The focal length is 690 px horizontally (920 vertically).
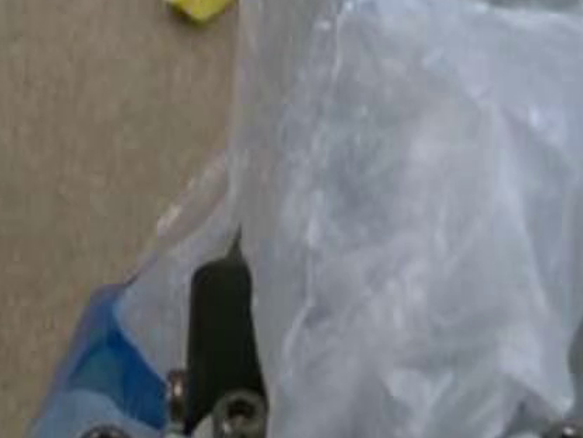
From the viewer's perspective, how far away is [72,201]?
0.441m

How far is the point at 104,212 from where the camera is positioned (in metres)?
0.446

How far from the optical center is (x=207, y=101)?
19.89 inches

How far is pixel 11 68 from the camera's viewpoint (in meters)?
0.465

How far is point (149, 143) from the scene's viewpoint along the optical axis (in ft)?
1.563

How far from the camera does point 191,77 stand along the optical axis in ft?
1.669

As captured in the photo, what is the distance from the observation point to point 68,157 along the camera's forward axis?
0.452 m

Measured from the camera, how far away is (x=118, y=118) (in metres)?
0.477
